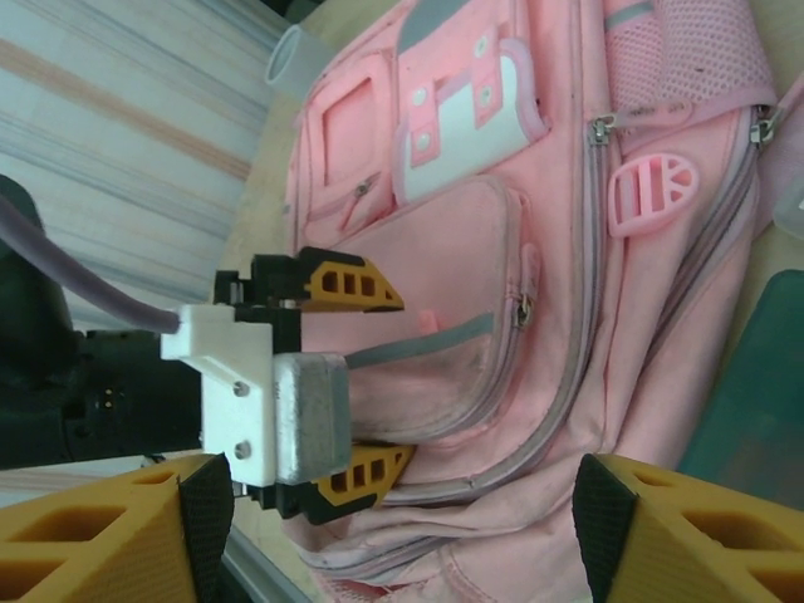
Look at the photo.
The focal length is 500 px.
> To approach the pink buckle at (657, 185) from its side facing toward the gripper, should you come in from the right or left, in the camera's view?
left
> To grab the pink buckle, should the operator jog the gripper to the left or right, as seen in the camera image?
right
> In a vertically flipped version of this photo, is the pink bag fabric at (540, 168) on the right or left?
right
